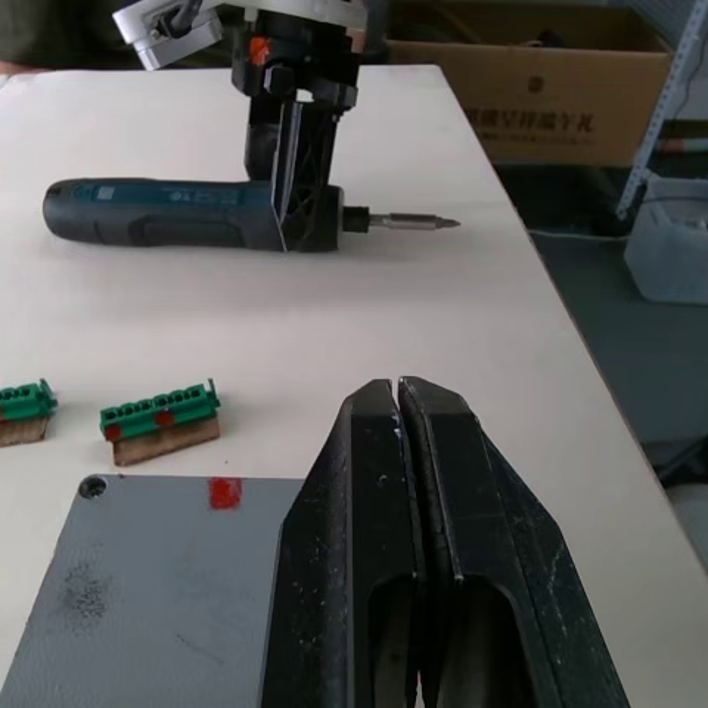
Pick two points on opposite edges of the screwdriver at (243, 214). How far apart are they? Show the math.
Actual size ~ 23.4 cm
Opposite edges: (43, 210), (453, 220)
Apparent size = sqrt((453 - 43)**2 + (220 - 210)**2) = 410 px
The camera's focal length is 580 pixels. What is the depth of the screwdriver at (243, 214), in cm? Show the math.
Distance from the camera = focal length * actual size / apparent size = 580 * 23.4 / 410 = 33.1 cm
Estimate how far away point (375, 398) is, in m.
0.083
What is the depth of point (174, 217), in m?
0.314
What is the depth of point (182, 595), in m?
0.149
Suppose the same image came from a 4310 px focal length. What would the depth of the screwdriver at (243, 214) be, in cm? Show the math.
Distance from the camera = focal length * actual size / apparent size = 4310 * 23.4 / 410 = 246.0 cm
